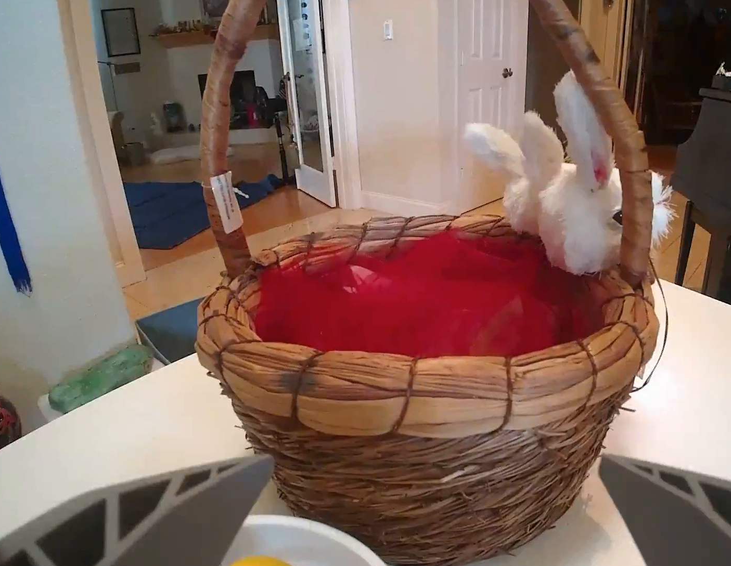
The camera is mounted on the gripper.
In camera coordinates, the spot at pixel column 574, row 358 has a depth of 18.6 centimeters.
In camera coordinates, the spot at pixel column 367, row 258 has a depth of 35.6 centimeters.
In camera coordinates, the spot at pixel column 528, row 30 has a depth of 388.0 centimeters.
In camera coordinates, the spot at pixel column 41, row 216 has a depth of 126.4 centimeters.
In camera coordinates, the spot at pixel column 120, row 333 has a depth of 148.6 centimeters.
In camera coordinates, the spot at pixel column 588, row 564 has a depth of 22.9 centimeters.
